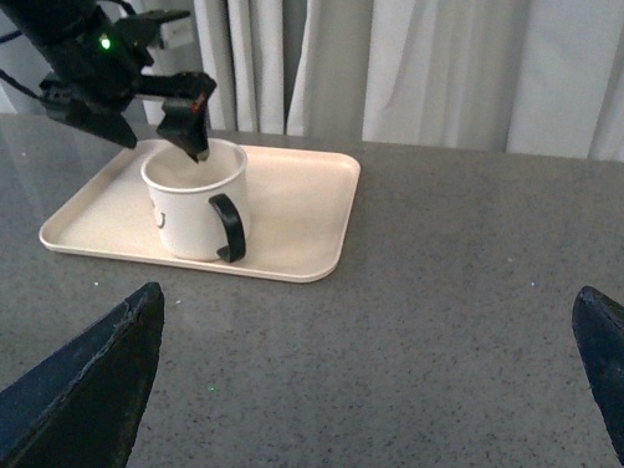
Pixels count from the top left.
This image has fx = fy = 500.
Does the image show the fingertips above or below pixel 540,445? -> In the image, the fingertips are above pixel 540,445.
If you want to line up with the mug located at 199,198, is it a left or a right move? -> From what I can see, left.
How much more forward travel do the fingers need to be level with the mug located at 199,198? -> 28.5 centimetres forward.
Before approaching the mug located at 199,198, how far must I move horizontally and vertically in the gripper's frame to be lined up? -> Move 11.9 centimetres left and 14.9 centimetres down.
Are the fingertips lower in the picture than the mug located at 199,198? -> Yes.
